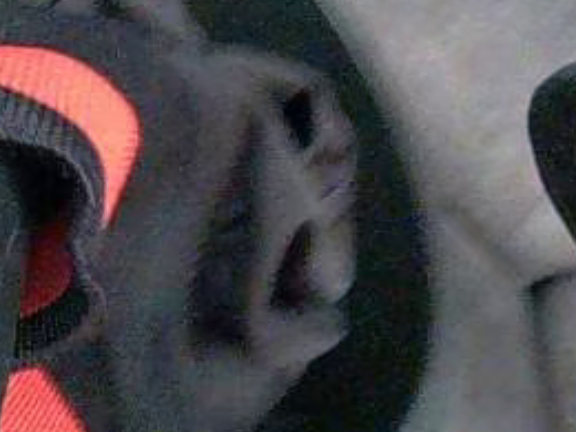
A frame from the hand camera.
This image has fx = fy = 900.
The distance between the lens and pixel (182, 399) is 7 inches.
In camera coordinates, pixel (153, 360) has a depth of 6 inches.
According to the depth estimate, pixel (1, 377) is 3 inches from the camera.
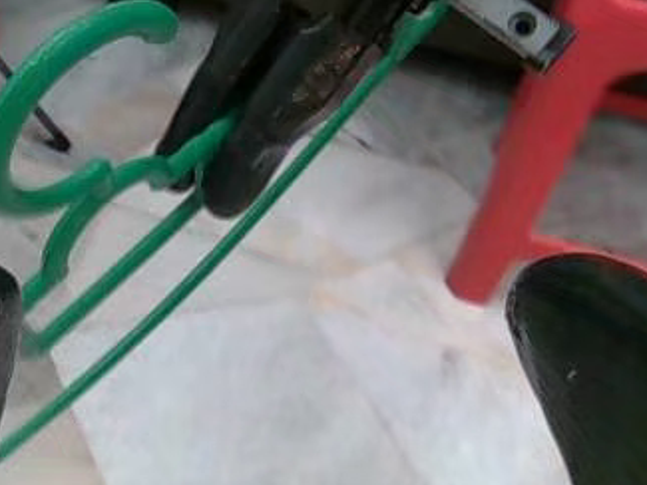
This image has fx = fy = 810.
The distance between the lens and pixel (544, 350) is 4 inches.
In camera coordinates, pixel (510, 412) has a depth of 39 inches.
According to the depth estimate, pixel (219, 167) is 9 inches from the camera.
